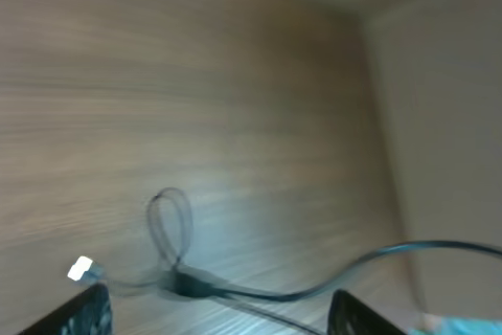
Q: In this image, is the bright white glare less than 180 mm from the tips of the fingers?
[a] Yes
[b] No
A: [b]
